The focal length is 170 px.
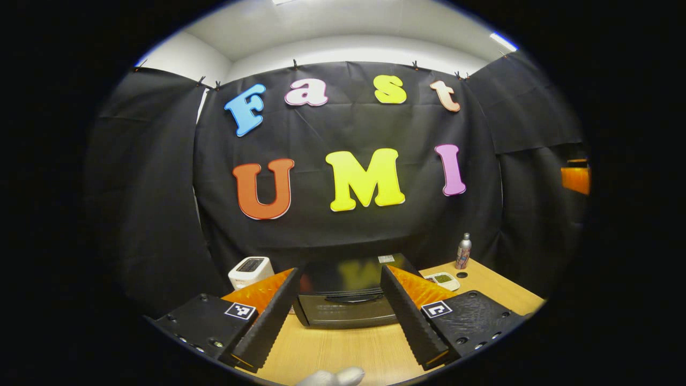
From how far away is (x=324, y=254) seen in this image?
2.233 ft

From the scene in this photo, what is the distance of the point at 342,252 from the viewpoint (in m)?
0.683

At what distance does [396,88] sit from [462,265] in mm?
1073

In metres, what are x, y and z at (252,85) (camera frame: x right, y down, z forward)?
(-0.514, -0.726, 0.695)

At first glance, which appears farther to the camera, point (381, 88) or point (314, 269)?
point (381, 88)

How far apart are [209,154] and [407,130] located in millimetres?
1008

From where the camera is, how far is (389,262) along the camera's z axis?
1.446 feet

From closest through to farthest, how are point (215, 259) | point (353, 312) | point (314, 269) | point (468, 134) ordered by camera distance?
point (353, 312), point (314, 269), point (215, 259), point (468, 134)

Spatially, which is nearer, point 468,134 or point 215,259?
point 215,259

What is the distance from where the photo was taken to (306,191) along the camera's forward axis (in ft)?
2.358

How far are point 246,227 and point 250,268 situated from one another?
0.256m

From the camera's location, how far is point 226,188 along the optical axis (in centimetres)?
67.4

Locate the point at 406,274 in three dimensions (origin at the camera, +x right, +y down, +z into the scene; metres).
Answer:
(0.054, 0.074, 0.120)

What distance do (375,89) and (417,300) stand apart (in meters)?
1.011

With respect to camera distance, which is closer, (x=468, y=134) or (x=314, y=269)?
(x=314, y=269)

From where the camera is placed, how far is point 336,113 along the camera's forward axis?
2.439 ft

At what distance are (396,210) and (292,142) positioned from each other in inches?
22.91

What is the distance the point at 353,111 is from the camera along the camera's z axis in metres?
0.750

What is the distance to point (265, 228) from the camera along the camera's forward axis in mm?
682

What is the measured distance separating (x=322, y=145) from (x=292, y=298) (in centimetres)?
72.3

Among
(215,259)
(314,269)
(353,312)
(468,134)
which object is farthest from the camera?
(468,134)

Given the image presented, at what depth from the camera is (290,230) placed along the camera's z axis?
0.688 meters

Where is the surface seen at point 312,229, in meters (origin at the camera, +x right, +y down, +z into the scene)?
(-0.119, 0.160, 0.694)
